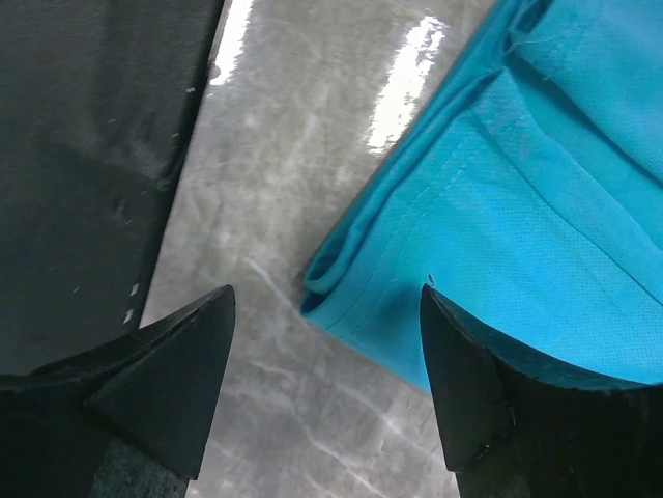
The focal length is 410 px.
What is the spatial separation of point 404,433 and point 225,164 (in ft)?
0.46

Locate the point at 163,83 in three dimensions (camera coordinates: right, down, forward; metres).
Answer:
(-0.058, -0.054, 0.134)

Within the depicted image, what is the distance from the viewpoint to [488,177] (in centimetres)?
15.6

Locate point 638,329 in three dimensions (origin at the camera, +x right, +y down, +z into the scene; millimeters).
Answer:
(136, 37, 183)

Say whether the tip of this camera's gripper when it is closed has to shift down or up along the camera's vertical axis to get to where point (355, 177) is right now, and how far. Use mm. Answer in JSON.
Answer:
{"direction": "up", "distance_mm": 44}

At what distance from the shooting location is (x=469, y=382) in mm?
91

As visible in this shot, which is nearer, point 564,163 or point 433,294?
point 433,294

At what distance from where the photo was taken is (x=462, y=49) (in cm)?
14.4

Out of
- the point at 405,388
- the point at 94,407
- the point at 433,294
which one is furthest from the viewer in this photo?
the point at 405,388

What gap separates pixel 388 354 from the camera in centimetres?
16.0

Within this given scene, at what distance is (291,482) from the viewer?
0.18 meters

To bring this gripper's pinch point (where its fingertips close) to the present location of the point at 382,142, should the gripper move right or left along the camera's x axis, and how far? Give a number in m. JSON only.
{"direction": "right", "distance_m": 0.021}

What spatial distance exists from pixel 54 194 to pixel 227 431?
0.371ft

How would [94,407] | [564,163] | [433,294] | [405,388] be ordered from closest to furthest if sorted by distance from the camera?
[94,407]
[433,294]
[564,163]
[405,388]

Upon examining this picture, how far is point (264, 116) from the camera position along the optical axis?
142mm

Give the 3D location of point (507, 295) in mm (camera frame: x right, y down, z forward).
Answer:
(70, 20, 170)

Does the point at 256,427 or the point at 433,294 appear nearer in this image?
the point at 433,294

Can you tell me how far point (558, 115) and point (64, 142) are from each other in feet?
0.58

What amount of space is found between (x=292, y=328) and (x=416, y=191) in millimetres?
72

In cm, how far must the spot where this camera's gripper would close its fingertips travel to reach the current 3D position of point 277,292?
2.1

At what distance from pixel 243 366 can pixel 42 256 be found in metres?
0.08

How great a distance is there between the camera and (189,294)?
15.4cm

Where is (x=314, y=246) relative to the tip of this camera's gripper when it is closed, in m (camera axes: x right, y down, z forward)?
(-0.004, -0.019, 0.007)

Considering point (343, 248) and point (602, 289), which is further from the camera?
point (602, 289)

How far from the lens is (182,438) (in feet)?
0.33

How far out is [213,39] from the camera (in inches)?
5.25

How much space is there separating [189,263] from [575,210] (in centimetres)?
15.3
